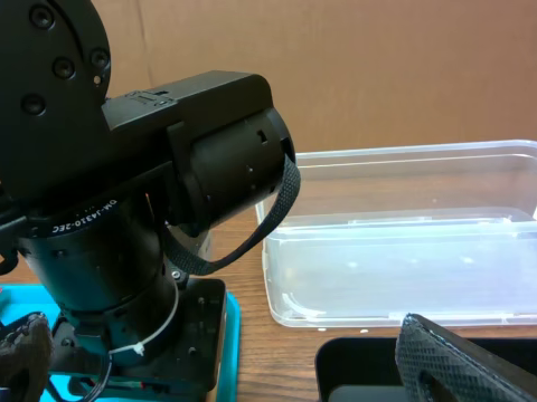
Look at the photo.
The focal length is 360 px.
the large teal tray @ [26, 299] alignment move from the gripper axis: 22 centimetres left, 19 centimetres down
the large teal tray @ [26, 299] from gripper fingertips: 38 centimetres
